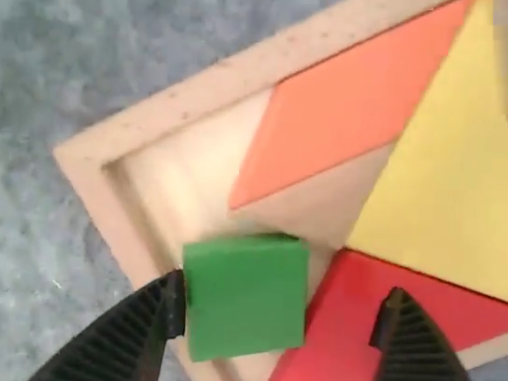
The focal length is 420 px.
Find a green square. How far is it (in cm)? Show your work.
Location: (243, 295)
Edges: (240, 235), (240, 356)
Size in pixels = 356 - 235 = 121 px
Physical size ≈ 3.8 cm
Distance from the camera = focal length · physical size / size in pixels = 420 · 3.8 / 121 = 13.2 cm
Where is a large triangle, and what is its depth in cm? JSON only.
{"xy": [442, 181], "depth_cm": 12.2}
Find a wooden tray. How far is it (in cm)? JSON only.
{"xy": [153, 118], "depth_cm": 11.7}
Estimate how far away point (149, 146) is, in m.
0.124
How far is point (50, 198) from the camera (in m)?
0.131
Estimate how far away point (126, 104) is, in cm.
12.2
